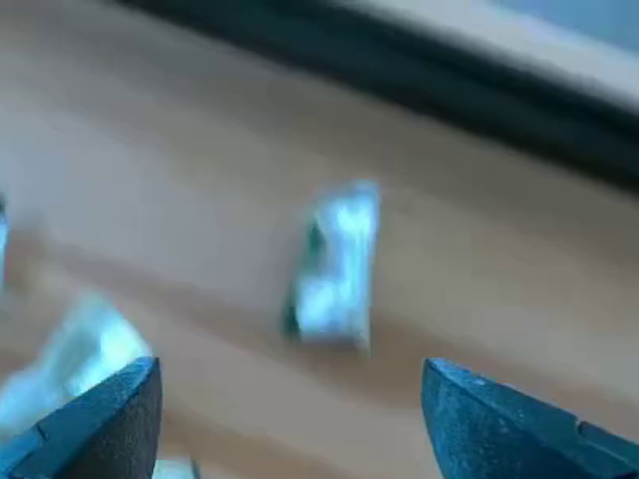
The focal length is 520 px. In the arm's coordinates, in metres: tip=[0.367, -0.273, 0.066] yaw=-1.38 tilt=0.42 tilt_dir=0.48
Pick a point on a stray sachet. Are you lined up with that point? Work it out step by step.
Stray sachet: pixel (328, 304)
Going straight down, the gripper lands at: (304, 351)
Gap right in the picture ≈ 0.008 m
Gap up in the picture ≈ 0.016 m
Picture right, in the arm's axes = (cos(yaw), sin(yaw)) = (cos(-1.38), sin(-1.38)) = (0.190, -0.982)
Picture up, in the arm's axes = (-sin(yaw), cos(yaw)) = (0.982, 0.190)
Move = gap right × picture right + gap up × picture up = 0.008 × (0.190, -0.982) + 0.016 × (0.982, 0.190) = (0.017, -0.005) m
Target = tip + move = (0.367, -0.273) + (0.017, -0.005) = (0.384, -0.278) m
Distance to move = √(0.017² + (-0.005)²) = 0.018 m
Lined up (within 0.02 m)? 0.018 < 0.02, so yes
